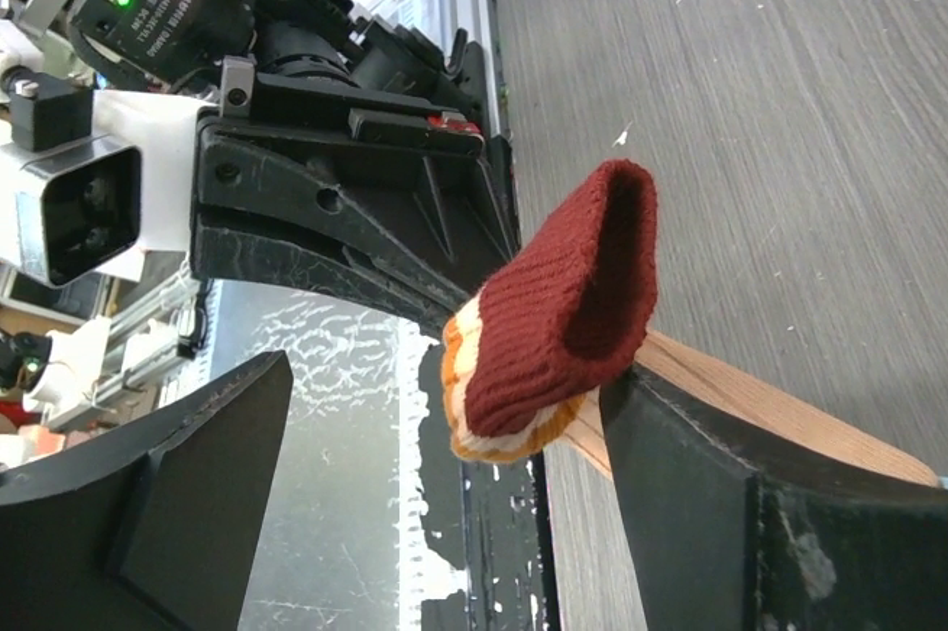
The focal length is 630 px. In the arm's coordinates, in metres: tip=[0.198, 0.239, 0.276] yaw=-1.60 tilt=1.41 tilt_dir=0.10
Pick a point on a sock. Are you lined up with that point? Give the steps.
Sock: at (543, 337)
Spot straight below the gripper: (755, 508)
Error right in the picture ≈ 0.033 m (measured parallel to the ground, though from here the point appears left of the landing spot)
Error up in the picture ≈ -0.005 m (measured parallel to the ground, though from here the point appears above the landing spot)
Picture right, in the arm's axes = (cos(yaw), sin(yaw)) = (cos(-1.60), sin(-1.60)) = (-0.029, -1.000)
Picture up, in the arm's axes = (-sin(yaw), cos(yaw)) = (1.000, -0.029)
Move = error right · picture right + error up · picture up = 0.033 · (-0.029, -1.000) + (-0.005) · (1.000, -0.029) = (-0.006, -0.033) m
Goal = tip + move = (0.198, 0.239) + (-0.006, -0.033) = (0.192, 0.206) m
Length of the move = √((-0.006)² + (-0.033)²) = 0.034 m
Lined up (within 0.02 m)? 0.034 ≥ 0.02, so no
